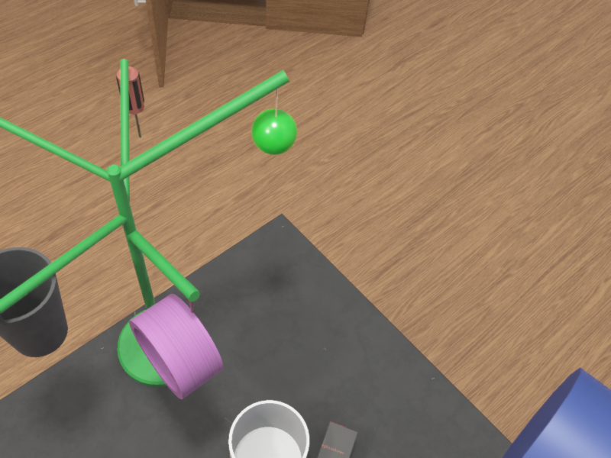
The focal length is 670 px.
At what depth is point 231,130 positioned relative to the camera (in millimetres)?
1951

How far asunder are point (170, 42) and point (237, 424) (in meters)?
1.643

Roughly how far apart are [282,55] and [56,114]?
0.715 metres

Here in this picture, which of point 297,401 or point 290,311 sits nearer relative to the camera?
point 297,401

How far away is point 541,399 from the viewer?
1.558 metres

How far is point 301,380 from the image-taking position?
0.880 m

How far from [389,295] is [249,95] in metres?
1.177

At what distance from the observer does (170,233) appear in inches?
68.55

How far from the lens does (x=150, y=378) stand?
85.4 cm

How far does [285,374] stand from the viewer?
88.4 cm

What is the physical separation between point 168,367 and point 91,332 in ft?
3.401

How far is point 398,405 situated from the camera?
870 millimetres

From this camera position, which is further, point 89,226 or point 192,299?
point 89,226

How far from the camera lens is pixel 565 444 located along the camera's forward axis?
36.5cm

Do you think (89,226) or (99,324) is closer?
(99,324)

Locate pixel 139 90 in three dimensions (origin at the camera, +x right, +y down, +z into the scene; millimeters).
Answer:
(-171, -143, 691)

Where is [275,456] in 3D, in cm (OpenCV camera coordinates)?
(-3.7, 27.9, 82.0)
